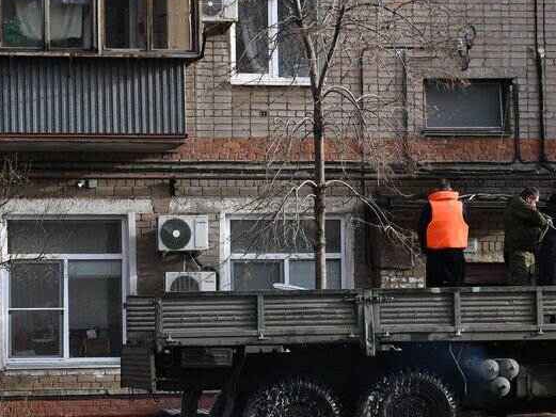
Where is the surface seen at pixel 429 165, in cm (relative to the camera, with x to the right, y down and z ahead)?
(229, -65, 2879)

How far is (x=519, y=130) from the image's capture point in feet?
96.3

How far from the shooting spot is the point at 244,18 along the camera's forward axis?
29.3 m

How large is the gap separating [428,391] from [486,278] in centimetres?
871

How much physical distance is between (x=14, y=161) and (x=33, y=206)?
745 millimetres

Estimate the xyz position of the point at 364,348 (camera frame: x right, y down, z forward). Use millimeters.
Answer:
(914, 1478, 20100)

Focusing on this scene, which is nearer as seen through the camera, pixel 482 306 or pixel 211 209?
pixel 482 306

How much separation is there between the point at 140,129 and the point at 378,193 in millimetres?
3949

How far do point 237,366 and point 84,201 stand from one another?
27.7 ft

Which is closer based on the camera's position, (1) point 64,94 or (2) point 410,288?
(2) point 410,288

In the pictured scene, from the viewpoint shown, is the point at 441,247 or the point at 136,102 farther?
the point at 136,102

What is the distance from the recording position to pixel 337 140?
28607 mm

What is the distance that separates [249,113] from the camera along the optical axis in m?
28.9

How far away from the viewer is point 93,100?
2705cm

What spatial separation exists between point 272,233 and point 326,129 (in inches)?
73.2

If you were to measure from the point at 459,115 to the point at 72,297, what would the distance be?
6604 millimetres

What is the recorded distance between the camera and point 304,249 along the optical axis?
29.0 metres

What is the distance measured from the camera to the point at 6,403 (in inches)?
1077

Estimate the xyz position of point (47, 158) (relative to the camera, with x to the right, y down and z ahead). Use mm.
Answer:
(-3360, -726, 28052)

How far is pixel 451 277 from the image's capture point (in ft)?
70.3

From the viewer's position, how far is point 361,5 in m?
27.4
